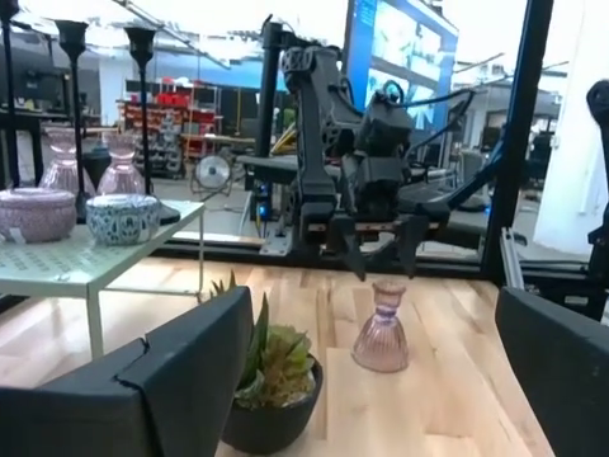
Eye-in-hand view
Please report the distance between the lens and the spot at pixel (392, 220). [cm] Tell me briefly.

It's roughly 50.1 centimeters from the lens.

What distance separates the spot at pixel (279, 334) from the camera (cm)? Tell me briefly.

32.3 centimeters, roughly.

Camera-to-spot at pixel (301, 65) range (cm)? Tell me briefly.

59.3 centimeters, roughly.

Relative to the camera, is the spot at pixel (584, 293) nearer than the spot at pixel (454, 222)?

Yes.

